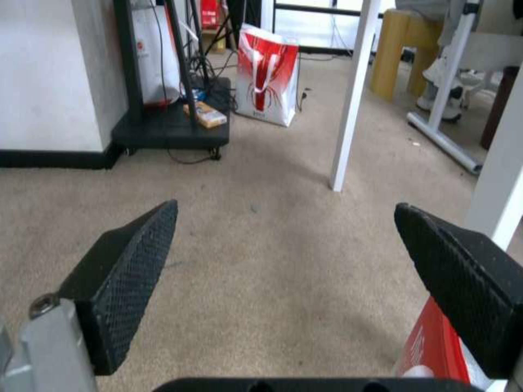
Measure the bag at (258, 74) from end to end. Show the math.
Actual size ≈ 29.0 cm
Opposite edges: (237, 73), (297, 76)
Size in the image = √((297 − 237)² + (76 − 73)²) = 60 px
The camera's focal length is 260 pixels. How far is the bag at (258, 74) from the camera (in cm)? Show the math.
Depth = focal length × actual size / size in the image = 260 × 29.0 / 60 = 125.7 cm
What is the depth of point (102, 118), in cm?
87.5
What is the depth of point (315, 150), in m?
1.141
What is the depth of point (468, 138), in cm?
139.0
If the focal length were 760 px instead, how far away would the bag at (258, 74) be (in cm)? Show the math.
Depth = focal length × actual size / size in the image = 760 × 29.0 / 60 = 367.3 cm
